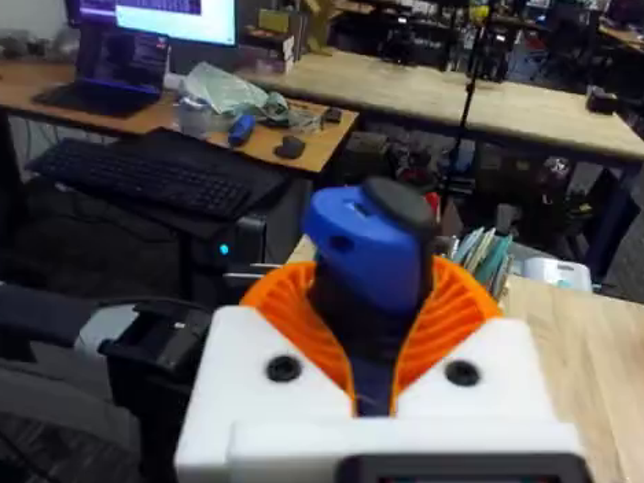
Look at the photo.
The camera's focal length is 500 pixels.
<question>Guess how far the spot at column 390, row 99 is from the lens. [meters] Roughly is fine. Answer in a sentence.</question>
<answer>The camera sees the spot at column 390, row 99 at a depth of 2.1 metres.</answer>
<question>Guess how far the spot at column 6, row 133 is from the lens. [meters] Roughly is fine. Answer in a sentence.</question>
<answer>The camera sees the spot at column 6, row 133 at a depth of 2.3 metres.</answer>
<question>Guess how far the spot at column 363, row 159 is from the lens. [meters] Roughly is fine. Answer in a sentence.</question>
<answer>The camera sees the spot at column 363, row 159 at a depth of 2.8 metres.</answer>
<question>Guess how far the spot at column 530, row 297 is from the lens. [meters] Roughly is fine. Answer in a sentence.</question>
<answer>The camera sees the spot at column 530, row 297 at a depth of 0.8 metres.</answer>
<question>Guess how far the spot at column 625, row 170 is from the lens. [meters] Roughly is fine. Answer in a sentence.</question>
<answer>The camera sees the spot at column 625, row 170 at a depth of 2.0 metres.</answer>
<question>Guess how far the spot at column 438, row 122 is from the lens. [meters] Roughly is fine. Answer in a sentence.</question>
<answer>The camera sees the spot at column 438, row 122 at a depth of 2.0 metres.</answer>
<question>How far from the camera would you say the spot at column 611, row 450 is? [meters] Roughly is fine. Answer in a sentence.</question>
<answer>The distance from the camera to the spot at column 611, row 450 is 0.6 metres.</answer>
